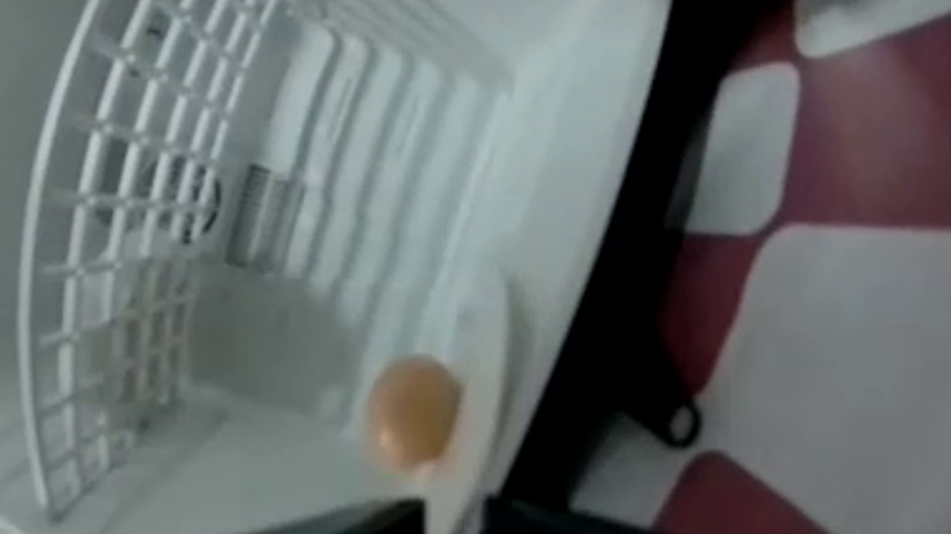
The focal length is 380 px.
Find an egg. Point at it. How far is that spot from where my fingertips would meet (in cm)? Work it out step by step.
Where the fingertips would meet: at (428, 496), depth ≈ 10.7 cm
Egg: at (415, 407), depth ≈ 15.7 cm
Forward = object depth - fingertip depth = 15.7 - 10.7 = 5.0 cm
Right of the fingertips ≈ -0.9 cm
Down from the fingertips ≈ -1.6 cm
Distance = √(forward² + right² + down²) = √(5.0² + (-0.9)² + (-1.6)²) = 5.3 cm
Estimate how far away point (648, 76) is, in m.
0.109
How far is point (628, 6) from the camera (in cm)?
11.7
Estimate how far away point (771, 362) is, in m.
0.089
